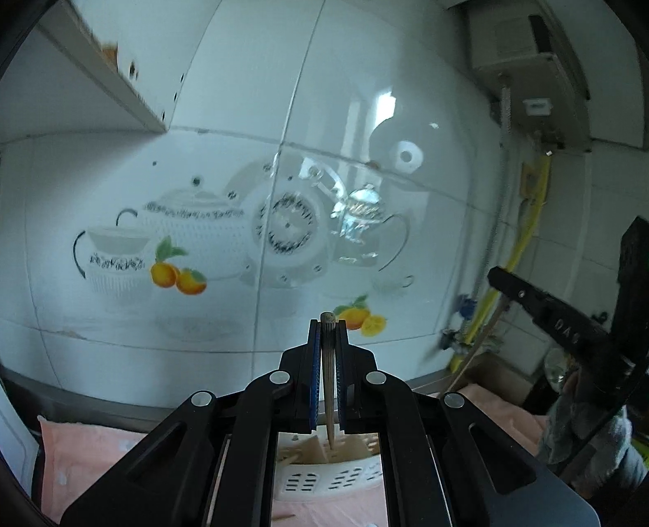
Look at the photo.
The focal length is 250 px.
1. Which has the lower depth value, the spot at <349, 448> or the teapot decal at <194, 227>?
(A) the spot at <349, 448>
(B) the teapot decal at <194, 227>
B
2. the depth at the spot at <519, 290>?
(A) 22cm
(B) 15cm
B
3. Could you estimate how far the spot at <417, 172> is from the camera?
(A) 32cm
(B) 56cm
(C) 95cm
A
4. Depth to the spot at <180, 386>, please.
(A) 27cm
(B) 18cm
A
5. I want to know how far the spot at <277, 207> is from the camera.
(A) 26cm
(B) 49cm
A
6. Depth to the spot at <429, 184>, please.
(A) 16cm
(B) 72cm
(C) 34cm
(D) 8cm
C
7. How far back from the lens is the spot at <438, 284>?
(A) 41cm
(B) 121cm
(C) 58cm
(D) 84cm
A
